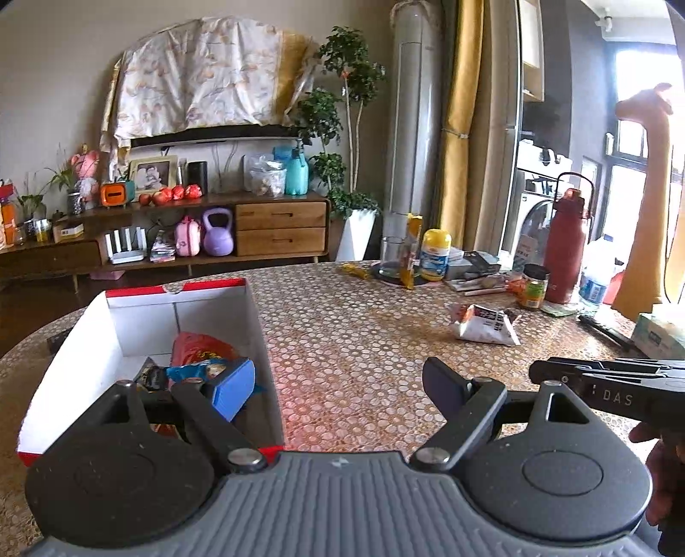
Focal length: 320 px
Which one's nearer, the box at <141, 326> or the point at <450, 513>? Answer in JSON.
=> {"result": "point at <450, 513>"}
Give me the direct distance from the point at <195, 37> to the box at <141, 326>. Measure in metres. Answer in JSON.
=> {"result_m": 1.77}
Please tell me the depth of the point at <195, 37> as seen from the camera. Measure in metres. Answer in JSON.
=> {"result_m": 1.25}
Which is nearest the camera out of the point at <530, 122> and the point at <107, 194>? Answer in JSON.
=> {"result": "point at <107, 194>"}
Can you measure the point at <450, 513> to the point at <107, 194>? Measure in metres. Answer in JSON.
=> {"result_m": 1.96}
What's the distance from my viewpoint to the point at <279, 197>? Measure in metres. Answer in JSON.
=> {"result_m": 1.66}
